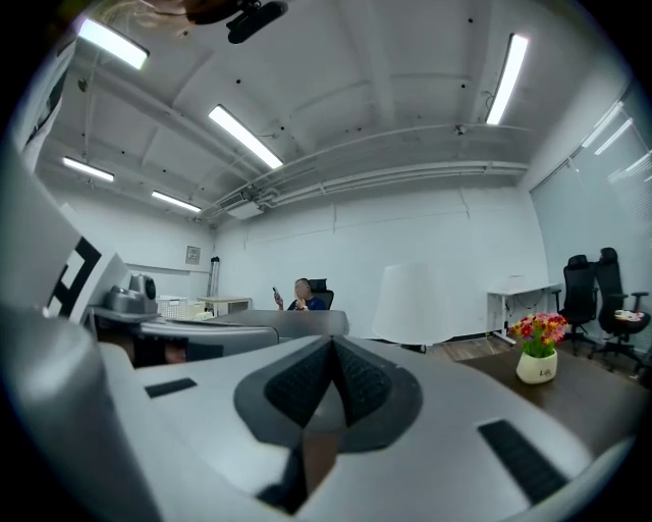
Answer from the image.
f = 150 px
- point-to-point distance the person near (303,295)–the tall white lamp shade near (413,303) (cm): 149
- camera-to-person near (303,295) distance (cm): 166
- camera-to-tall white lamp shade near (413,303) distance (cm): 28
- point (249,217) to point (459,215) depth separation (cm): 179
- measured distance point (198,195) to point (459,215) (cm): 560
- range point (342,304) to point (283,253) (cm): 168
